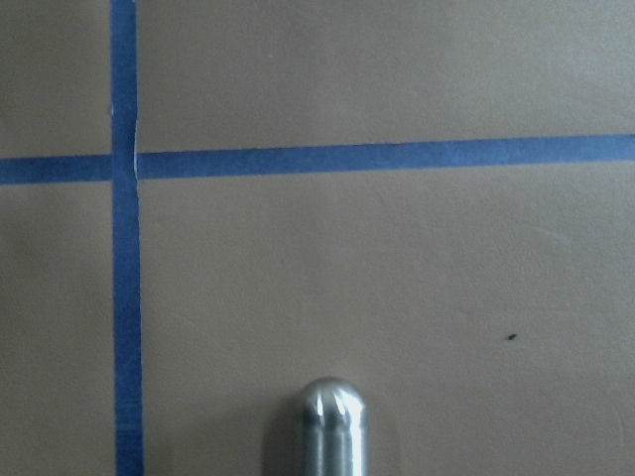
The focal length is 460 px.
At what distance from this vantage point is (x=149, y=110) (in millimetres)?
170

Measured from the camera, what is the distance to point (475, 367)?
6.43 inches

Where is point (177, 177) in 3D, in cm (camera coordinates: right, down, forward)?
(-5.1, -2.3, 16.8)

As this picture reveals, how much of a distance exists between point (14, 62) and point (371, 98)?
0.439ft

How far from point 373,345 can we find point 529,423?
6.1 centimetres

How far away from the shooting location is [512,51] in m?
0.172

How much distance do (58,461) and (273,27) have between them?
17.4 cm

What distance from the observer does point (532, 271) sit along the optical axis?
0.166m

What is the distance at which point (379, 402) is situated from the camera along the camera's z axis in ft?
0.533

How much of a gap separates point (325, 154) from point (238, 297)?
6.1cm

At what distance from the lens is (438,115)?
0.170 m

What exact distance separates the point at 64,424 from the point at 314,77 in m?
0.153

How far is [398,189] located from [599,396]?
102 millimetres

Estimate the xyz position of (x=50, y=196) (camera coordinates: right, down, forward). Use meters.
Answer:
(-0.097, -0.016, 0.167)

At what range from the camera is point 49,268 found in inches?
6.52

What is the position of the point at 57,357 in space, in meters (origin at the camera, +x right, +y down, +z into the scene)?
(-0.093, 0.041, 0.163)

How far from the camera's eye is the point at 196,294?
165 mm

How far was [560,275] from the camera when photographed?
0.166m
